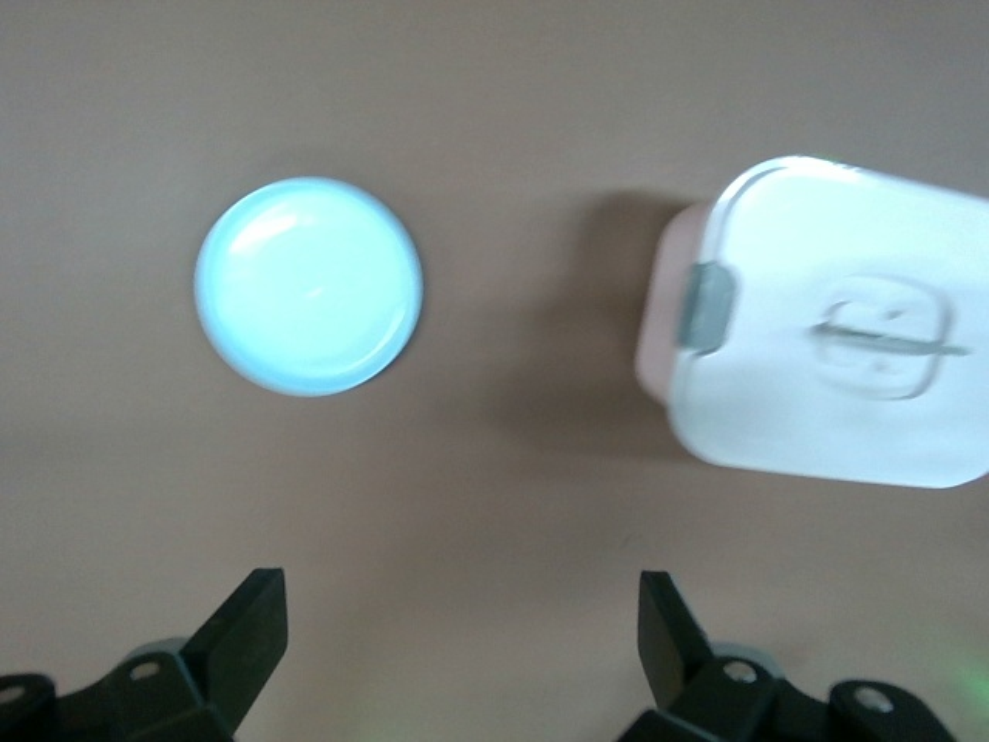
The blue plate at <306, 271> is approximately 0.19 meters in width.
